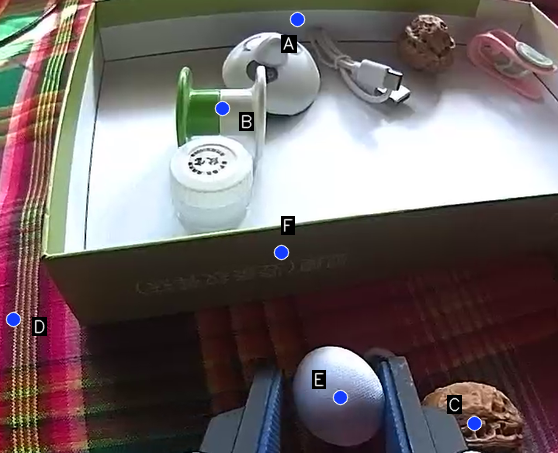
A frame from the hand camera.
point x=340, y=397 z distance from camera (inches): 4
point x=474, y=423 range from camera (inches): 4
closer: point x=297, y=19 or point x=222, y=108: point x=222, y=108
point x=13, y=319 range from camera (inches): 5
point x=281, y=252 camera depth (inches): 5
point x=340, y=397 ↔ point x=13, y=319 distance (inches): 4
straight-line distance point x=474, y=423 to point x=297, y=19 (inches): 8
